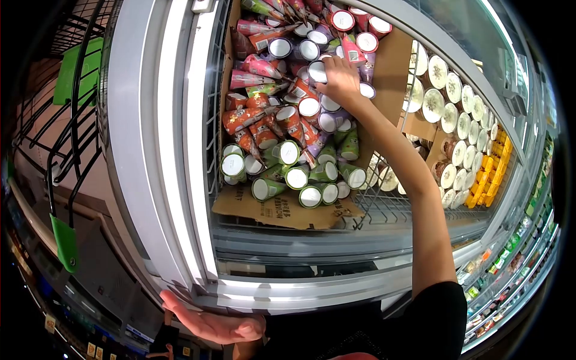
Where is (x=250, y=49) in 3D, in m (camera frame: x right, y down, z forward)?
(-0.090, -0.348, 0.395)

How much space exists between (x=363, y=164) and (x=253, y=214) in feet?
1.04

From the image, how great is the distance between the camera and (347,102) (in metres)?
0.32

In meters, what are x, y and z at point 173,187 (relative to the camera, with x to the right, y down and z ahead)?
(-0.089, 0.006, 0.127)

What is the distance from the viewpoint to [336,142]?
1.832 feet

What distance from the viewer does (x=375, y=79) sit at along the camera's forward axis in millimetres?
398

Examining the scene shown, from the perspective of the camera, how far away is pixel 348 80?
30.8cm

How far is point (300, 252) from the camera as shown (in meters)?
0.41

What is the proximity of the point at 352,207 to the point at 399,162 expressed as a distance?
250mm

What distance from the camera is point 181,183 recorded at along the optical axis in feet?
0.41

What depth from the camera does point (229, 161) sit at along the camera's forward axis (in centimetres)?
41.2

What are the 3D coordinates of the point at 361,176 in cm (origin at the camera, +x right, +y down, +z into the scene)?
(19.7, -0.8, 45.0)

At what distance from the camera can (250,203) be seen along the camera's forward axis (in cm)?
44.2

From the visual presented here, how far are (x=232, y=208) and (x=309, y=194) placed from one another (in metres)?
0.20

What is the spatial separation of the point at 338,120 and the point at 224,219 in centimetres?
36.7

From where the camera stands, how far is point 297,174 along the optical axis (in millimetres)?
472
